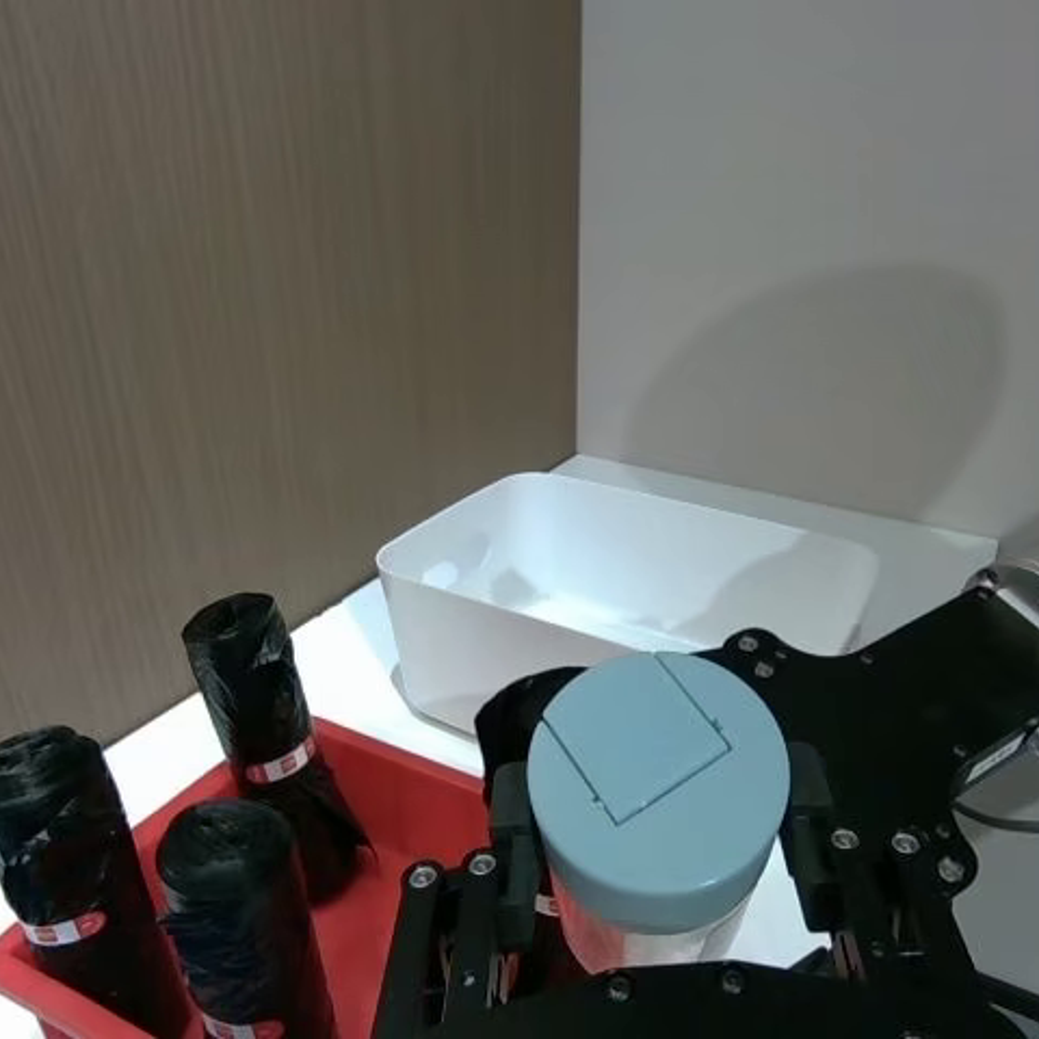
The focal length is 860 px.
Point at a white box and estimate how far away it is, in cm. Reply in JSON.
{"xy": [544, 572], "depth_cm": 70.9}
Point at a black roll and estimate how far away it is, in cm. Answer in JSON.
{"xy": [44, 801], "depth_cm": 29.7}
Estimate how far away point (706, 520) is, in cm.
64.9
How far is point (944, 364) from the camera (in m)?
0.831
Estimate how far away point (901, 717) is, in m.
0.231
